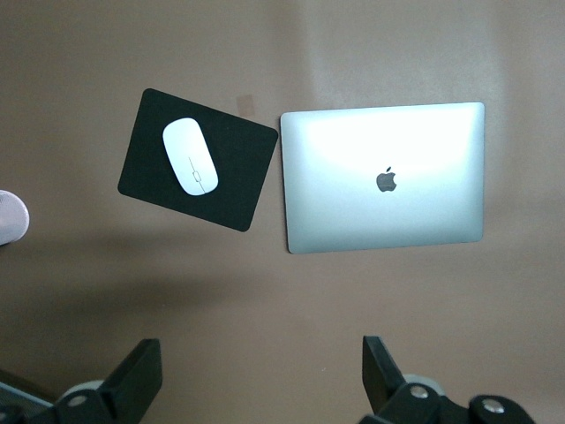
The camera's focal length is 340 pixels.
The camera is separated from the spot at 496,271 by 21.4 in.
The spot at 322,119 appears at a camera distance of 19.6 in.
Along the camera's viewing axis, the spot at 438,85 is 19.7 in out.
Between the spot at 438,85 and the spot at 266,58, the distance is 10.1 in.
From the lens, the spot at 153,259 is about 20.9 in away.
